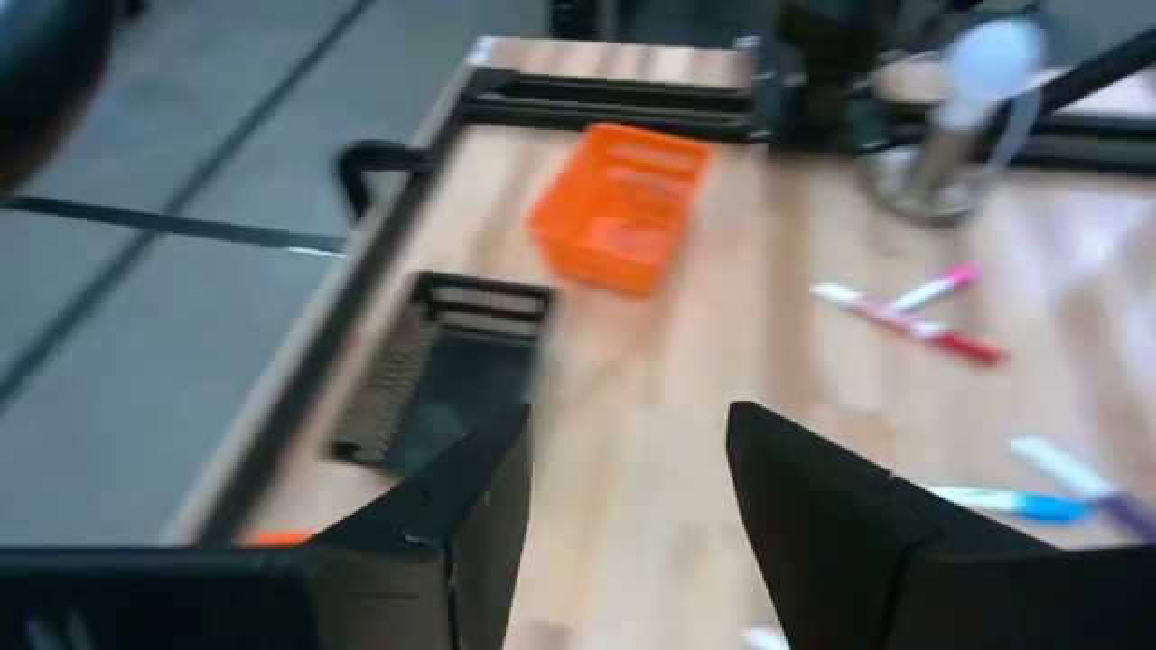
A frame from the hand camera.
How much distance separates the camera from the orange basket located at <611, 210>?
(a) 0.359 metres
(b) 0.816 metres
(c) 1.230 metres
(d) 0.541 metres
(d) 0.541 metres

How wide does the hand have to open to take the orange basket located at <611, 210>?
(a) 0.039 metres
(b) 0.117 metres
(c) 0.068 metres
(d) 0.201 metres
(b) 0.117 metres

